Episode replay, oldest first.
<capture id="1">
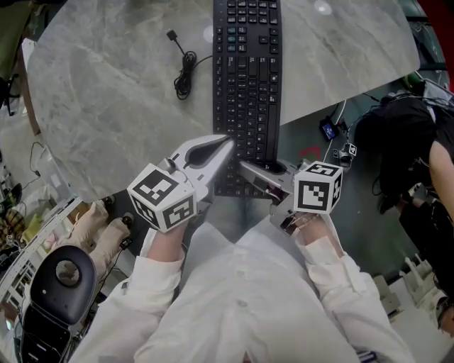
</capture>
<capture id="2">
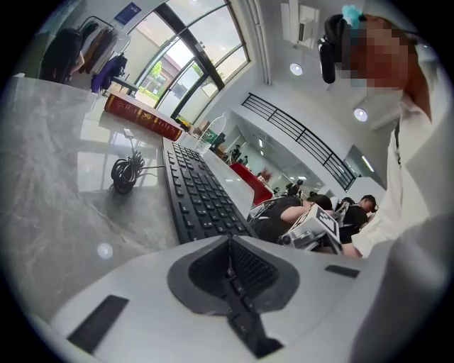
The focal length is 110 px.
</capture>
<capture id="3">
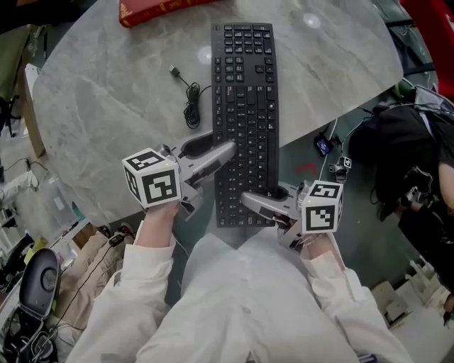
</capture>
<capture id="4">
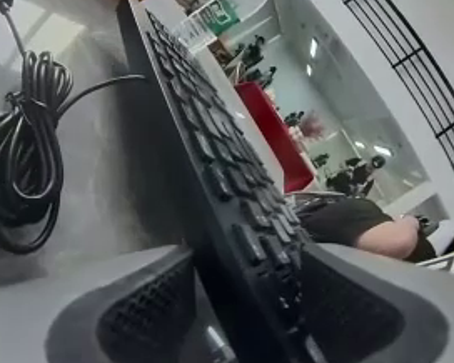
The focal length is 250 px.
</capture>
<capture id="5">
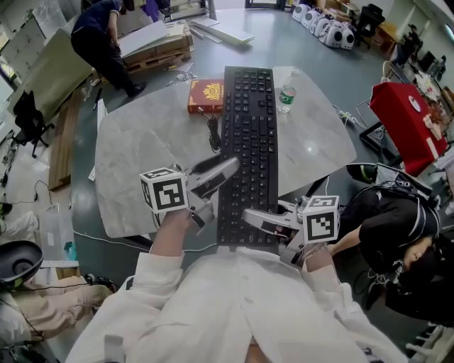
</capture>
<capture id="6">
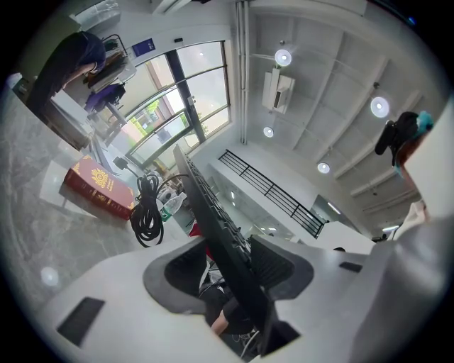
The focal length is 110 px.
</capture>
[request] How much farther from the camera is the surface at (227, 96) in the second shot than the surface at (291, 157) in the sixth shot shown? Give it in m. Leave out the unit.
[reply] 1.19
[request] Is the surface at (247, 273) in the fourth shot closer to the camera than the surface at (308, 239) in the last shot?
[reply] Yes.
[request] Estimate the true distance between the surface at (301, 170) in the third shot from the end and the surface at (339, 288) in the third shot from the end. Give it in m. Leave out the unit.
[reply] 1.49
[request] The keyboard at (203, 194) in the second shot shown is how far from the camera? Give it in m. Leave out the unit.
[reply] 0.17
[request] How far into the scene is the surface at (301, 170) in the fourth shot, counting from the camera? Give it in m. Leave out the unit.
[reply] 1.50
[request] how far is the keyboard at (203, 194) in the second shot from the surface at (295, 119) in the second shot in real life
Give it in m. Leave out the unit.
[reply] 4.68
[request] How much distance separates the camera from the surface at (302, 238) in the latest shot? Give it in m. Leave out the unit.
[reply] 1.87
